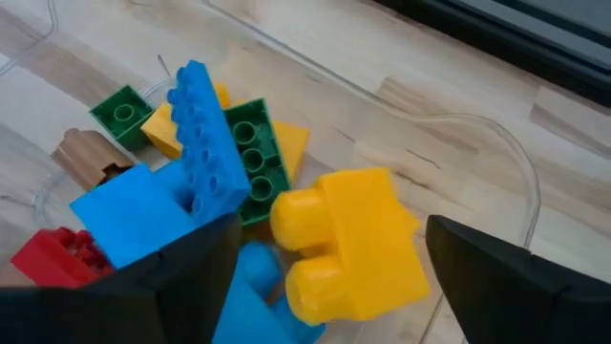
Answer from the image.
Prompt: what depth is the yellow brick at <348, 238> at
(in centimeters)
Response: 14.1 cm from the camera.

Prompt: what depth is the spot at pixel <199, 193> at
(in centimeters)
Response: 15.6 cm from the camera.

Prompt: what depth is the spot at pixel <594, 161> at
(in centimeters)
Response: 24.1 cm from the camera.

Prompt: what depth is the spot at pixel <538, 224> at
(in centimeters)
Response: 22.1 cm from the camera.

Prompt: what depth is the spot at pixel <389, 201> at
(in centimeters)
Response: 15.1 cm from the camera.

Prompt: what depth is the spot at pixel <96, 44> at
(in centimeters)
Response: 26.3 cm from the camera.

